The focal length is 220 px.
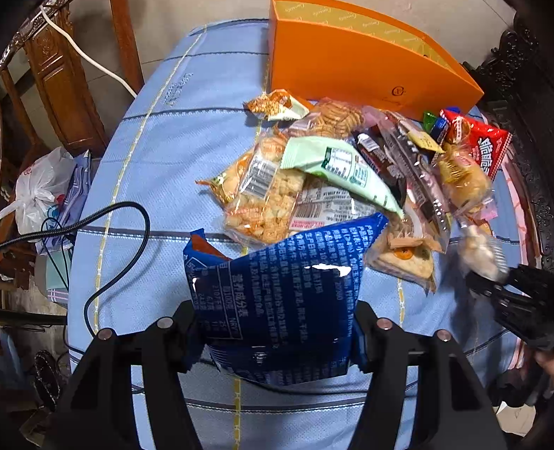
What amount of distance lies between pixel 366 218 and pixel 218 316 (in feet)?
0.24

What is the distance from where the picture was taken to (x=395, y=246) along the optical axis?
0.15 m

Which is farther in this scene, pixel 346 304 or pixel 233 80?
pixel 233 80

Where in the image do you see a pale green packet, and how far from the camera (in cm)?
(344, 168), 15.5 cm

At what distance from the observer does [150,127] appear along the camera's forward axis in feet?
0.74

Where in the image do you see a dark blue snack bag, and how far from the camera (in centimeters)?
(277, 295), 7.8 centimeters

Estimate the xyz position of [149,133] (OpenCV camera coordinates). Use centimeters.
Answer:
(-16.0, -11.6, 22.2)

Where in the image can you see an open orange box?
(347, 62)

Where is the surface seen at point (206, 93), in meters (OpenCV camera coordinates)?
(-0.096, -0.181, 0.248)

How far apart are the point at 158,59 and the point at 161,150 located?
443 millimetres

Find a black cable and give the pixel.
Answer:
(147, 231)

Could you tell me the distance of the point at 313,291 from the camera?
0.250ft

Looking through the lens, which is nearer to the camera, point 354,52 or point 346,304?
point 346,304

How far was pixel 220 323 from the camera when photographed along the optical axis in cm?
8.1

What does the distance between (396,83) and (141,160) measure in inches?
13.16

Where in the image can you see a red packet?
[485, 147]

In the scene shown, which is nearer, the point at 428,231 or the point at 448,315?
the point at 428,231

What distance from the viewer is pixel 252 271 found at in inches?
3.13

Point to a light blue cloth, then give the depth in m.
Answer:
[164, 154], 0.214 m

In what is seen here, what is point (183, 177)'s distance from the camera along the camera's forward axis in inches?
8.14

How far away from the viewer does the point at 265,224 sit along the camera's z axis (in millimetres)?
160

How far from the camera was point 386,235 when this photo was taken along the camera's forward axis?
0.16m

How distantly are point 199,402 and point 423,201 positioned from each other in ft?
0.94
